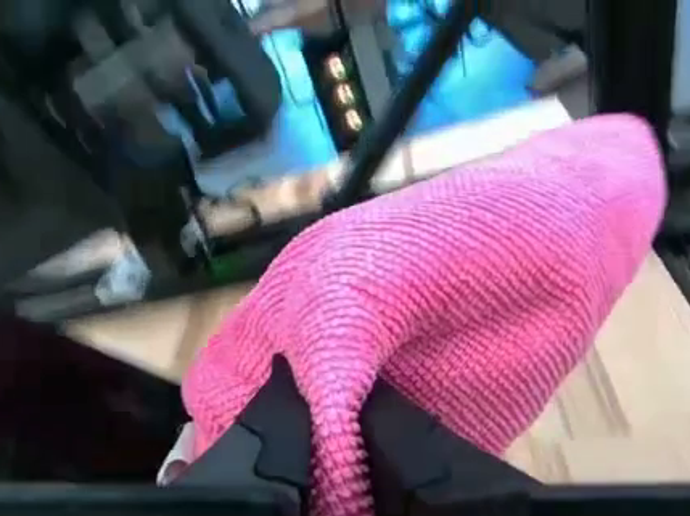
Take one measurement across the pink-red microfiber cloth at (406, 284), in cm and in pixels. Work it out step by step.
Actual span ≈ 5.8 cm
Edge pixels: (328, 217), (545, 403)
Apparent span = √((545 - 328)² + (403 - 217)²) = 286 px
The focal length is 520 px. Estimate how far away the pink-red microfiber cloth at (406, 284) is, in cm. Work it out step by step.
Depth = focal length × actual span / apparent span = 520 × 5.8 / 286 = 10.5 cm
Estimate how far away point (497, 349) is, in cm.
10.3
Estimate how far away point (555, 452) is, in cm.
25.3
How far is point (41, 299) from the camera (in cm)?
56.3
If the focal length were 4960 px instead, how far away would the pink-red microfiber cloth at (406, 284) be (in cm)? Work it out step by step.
Depth = focal length × actual span / apparent span = 4960 × 5.8 / 286 = 100.6 cm
